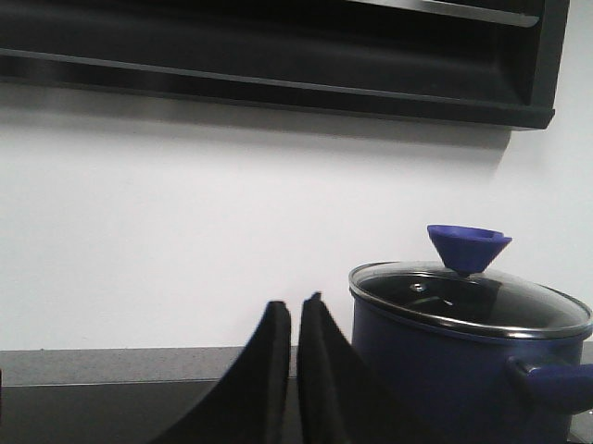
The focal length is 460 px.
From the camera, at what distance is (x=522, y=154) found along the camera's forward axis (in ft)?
2.095

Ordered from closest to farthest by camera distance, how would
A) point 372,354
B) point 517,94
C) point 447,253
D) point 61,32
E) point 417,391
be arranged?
point 417,391, point 372,354, point 447,253, point 61,32, point 517,94

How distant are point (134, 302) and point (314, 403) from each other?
0.520m

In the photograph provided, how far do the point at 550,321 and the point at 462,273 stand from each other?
72mm

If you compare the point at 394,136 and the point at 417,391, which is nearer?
the point at 417,391

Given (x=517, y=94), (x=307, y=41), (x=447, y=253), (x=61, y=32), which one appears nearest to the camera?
(x=447, y=253)

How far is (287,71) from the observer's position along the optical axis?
51.5cm

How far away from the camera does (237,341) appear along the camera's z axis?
1.927ft

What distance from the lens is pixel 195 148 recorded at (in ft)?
1.811

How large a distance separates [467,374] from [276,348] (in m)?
0.223

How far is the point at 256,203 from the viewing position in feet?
1.881

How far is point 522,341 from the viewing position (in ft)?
0.862

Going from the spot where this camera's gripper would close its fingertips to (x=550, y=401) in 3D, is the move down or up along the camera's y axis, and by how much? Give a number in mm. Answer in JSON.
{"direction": "down", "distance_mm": 74}

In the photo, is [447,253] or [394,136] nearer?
[447,253]

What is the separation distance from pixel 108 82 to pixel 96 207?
15.4 centimetres

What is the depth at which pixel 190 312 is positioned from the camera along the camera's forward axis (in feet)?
1.877

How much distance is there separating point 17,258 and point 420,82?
514 millimetres

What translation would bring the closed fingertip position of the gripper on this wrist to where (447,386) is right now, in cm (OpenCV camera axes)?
(9.1, 7.7, 16.1)

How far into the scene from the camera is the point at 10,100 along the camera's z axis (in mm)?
509

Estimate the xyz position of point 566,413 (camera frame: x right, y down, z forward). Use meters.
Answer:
(0.147, 0.114, 0.251)

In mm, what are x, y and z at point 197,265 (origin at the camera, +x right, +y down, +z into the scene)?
(-123, 76, 567)

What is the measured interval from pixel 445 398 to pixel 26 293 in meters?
0.477

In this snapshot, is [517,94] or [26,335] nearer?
[26,335]

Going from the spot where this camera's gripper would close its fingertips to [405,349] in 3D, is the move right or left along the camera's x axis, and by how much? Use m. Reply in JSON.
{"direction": "right", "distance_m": 0.069}

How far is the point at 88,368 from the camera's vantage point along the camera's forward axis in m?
0.510

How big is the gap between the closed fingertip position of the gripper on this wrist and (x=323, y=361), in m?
0.033

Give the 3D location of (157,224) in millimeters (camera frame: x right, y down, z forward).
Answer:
(-169, 25, 552)
